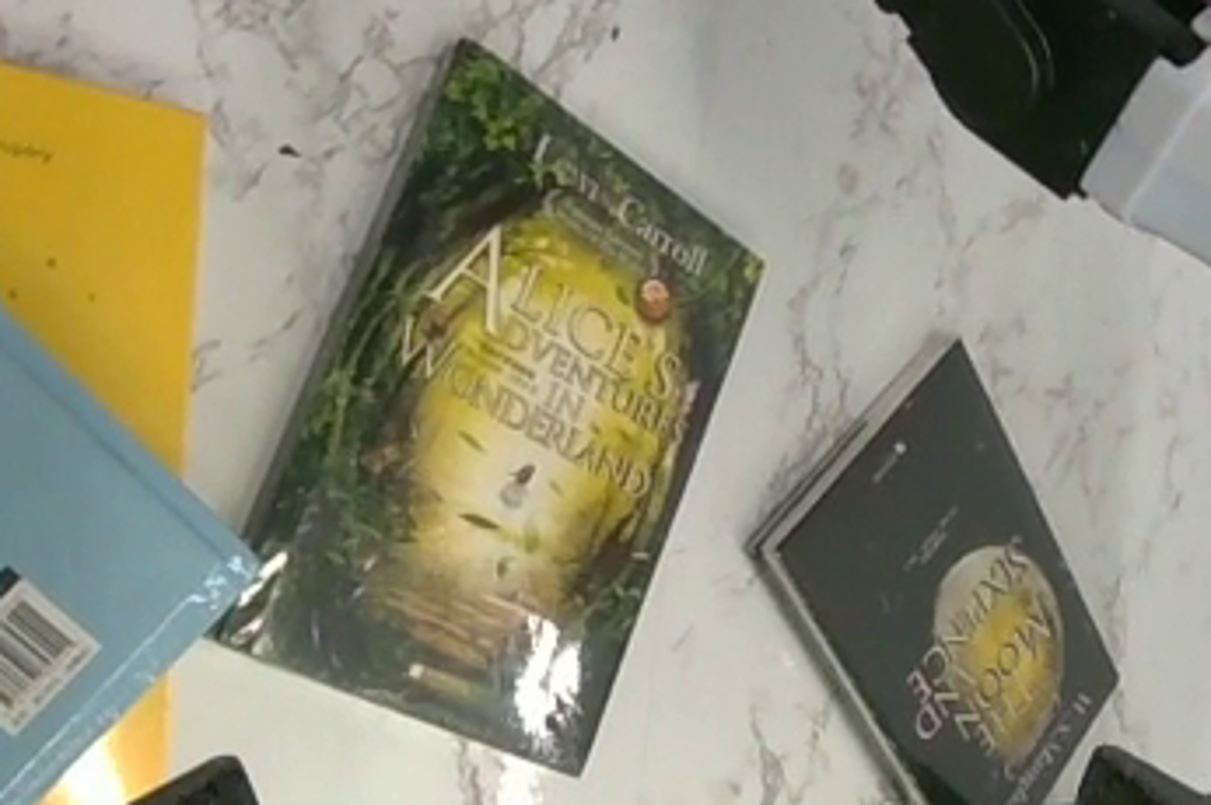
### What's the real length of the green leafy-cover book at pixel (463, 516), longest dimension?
The actual length of the green leafy-cover book at pixel (463, 516) is close to 0.213 m.

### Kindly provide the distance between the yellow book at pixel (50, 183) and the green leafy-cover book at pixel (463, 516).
As the crow flies, the yellow book at pixel (50, 183) to the green leafy-cover book at pixel (463, 516) is 0.162 m.

